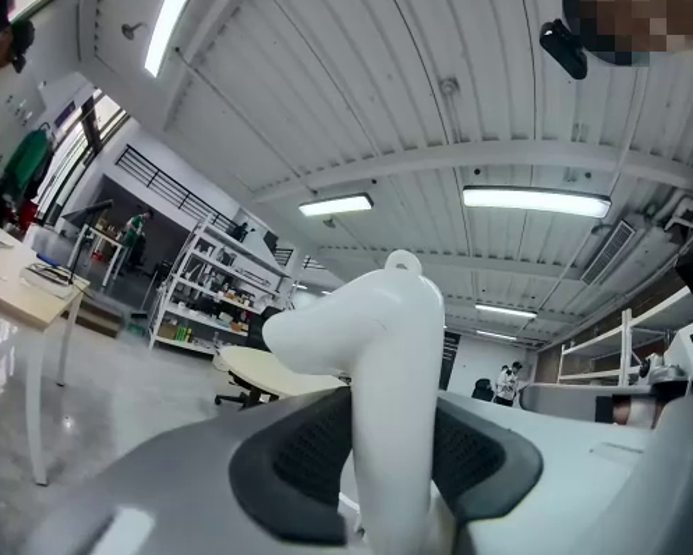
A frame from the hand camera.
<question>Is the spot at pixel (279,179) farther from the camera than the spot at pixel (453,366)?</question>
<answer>No</answer>
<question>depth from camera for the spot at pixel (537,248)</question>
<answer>6.8 feet</answer>
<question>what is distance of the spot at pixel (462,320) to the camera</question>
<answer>16.6 feet</answer>
